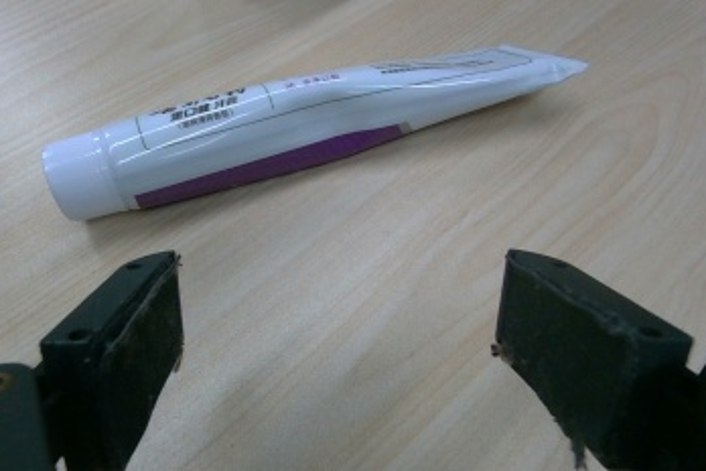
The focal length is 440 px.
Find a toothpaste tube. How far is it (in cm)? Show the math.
Location: (303, 126)
Opposite edges: (49, 184), (559, 57)
Size in the image = √((559 - 49)² + (184 - 57)²) = 526 px
Real size ≈ 19.1 cm
Depth = focal length · real size / size in the image = 440 · 19.1 / 526 = 16.0 cm
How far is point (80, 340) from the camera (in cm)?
6.6
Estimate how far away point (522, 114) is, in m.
0.185
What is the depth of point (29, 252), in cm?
15.0
